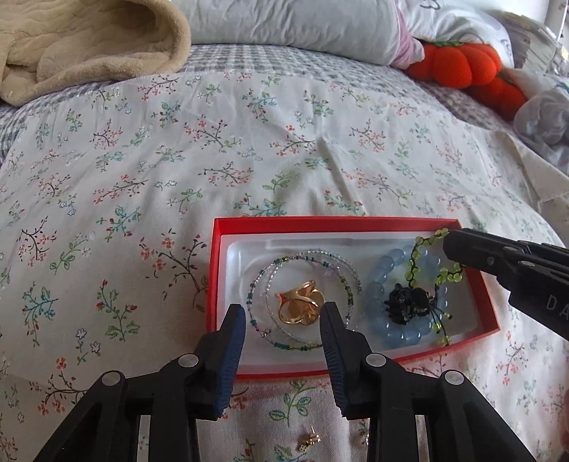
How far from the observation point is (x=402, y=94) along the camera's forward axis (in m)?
0.395

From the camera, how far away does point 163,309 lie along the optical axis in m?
0.167

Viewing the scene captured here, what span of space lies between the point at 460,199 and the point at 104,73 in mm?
577

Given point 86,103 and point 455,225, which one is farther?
point 86,103

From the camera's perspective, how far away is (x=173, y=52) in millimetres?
314

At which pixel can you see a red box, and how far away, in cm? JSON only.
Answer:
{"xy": [228, 224], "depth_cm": 15.7}

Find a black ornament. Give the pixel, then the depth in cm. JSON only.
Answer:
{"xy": [408, 304], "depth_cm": 13.8}

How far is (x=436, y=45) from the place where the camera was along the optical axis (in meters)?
0.525

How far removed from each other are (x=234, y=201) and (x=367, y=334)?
0.160 meters

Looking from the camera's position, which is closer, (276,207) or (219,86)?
(276,207)

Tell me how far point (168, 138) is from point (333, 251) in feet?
0.893

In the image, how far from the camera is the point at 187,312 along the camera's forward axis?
0.555 feet

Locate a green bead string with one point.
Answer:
(416,254)

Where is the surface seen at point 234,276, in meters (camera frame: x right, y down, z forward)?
(-0.030, 0.022, 0.153)

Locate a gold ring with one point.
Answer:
(301, 308)

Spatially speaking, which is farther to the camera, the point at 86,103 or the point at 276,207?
the point at 86,103

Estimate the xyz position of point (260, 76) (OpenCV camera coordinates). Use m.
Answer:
(-0.036, -0.239, 0.330)

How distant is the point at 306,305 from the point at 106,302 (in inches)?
5.79

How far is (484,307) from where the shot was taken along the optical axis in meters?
0.137

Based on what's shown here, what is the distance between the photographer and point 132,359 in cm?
14.0

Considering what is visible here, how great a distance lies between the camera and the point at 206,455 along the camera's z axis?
115 mm

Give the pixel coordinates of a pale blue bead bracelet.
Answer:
(383, 270)

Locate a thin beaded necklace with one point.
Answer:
[308, 258]
